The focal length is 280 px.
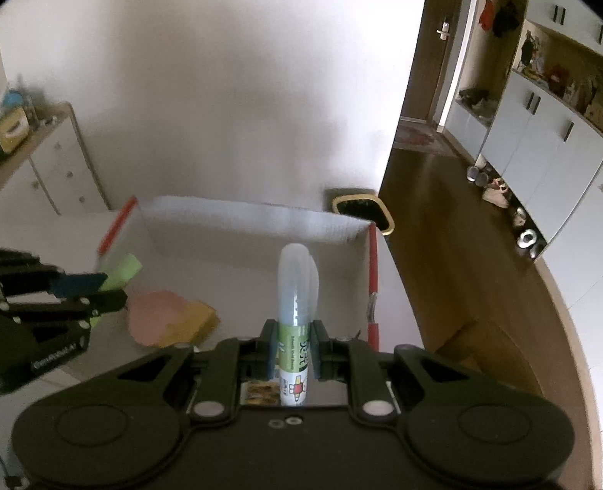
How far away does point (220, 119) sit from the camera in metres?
0.949

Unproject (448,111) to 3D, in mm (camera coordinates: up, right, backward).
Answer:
(1289, 1412, -2280)

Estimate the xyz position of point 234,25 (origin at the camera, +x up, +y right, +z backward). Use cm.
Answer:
(69.7, -20.4, -69.1)

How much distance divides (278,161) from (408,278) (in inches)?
32.14

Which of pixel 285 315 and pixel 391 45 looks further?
pixel 391 45

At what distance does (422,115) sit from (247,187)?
7.335 feet

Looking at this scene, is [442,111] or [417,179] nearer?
[417,179]

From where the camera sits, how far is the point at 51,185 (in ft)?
2.332

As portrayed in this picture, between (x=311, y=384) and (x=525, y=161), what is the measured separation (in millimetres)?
2050

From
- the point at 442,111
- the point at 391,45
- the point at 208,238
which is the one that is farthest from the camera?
the point at 442,111

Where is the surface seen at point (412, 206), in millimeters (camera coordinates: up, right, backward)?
(245, 687, -1683)

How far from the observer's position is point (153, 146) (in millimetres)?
982

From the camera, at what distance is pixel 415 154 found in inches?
83.24

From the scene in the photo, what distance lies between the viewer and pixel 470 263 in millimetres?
1409

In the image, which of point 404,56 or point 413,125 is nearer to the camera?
point 404,56

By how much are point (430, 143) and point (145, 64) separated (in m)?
2.278

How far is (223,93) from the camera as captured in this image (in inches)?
34.37

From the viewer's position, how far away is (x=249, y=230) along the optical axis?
1.056 ft

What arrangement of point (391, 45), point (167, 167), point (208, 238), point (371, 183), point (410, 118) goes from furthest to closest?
point (410, 118)
point (371, 183)
point (167, 167)
point (391, 45)
point (208, 238)

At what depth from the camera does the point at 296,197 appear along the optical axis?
1.266 meters

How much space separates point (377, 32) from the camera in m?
0.731

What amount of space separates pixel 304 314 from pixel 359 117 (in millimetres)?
1019

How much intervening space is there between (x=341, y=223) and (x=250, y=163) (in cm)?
90.4
